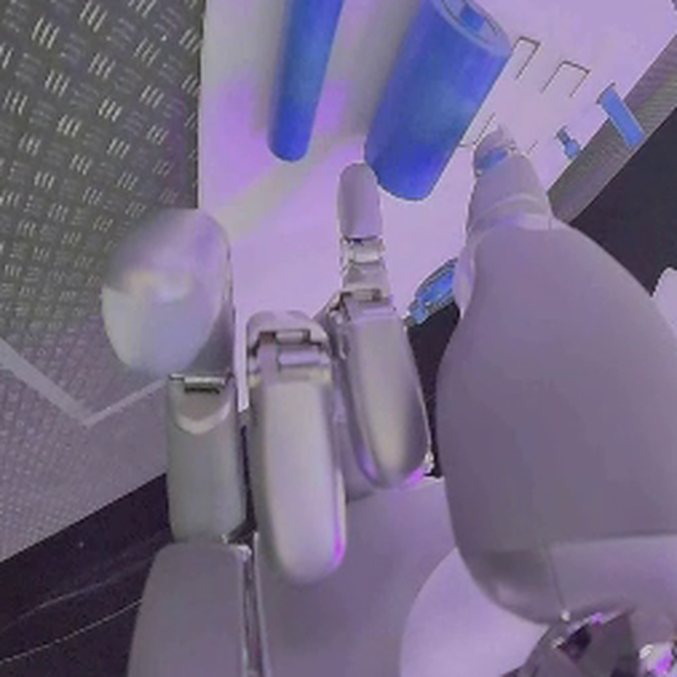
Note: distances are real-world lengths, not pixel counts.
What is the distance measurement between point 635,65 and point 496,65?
0.823 ft

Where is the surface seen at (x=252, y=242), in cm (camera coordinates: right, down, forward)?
(-3.9, -3.3, 16.1)

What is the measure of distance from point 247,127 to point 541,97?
0.141 metres

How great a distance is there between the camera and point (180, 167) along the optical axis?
0.379 feet

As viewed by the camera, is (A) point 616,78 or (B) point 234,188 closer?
(B) point 234,188

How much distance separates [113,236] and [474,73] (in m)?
0.131

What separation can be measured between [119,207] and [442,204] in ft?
0.635

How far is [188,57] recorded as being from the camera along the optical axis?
8.6cm

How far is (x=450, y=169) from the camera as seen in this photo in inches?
7.71

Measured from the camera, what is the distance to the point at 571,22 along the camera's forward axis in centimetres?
12.5

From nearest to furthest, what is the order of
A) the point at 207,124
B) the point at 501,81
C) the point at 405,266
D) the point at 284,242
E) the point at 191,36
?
the point at 191,36, the point at 207,124, the point at 501,81, the point at 284,242, the point at 405,266

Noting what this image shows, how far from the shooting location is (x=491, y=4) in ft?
0.339

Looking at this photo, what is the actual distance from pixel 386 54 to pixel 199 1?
64mm

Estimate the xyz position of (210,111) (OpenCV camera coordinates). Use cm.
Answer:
(-4.1, -5.2, 9.8)

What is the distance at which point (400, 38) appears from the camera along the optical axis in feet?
0.344

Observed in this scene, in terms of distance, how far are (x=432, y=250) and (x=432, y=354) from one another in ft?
2.423

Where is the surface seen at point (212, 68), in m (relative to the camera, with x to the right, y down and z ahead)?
(-0.038, -0.057, 0.088)

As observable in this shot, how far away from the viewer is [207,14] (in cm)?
7.5

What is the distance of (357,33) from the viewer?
9.7cm

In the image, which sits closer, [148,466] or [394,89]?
[394,89]

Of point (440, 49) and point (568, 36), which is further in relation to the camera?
point (568, 36)

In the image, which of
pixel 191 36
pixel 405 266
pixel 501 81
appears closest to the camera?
pixel 191 36

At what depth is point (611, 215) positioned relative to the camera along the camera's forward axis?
2.097 ft
